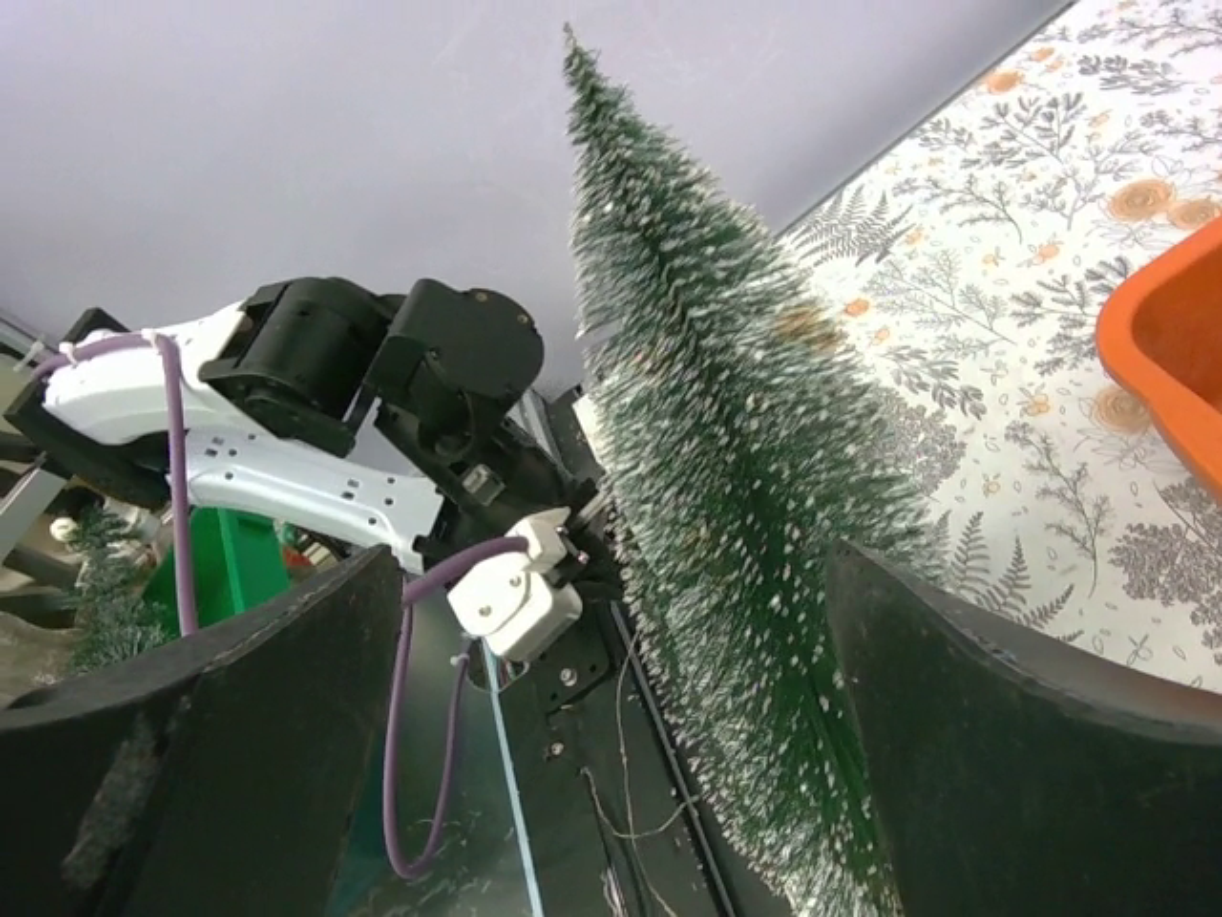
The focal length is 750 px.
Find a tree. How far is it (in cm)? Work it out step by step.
Position in the image: (739, 421)
Opposite edges: (613, 494), (885, 442)
Size in pixels = sqrt((885 - 613)**2 + (494 - 442)**2) = 277 px
True size ~ 8.5 cm
Distance = focal length * true size / size in pixels = 750 * 8.5 / 277 = 23.0 cm
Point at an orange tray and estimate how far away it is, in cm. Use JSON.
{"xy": [1159, 323], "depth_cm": 38.6}
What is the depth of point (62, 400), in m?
0.436
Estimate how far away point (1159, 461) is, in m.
0.433
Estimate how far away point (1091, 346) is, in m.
0.497
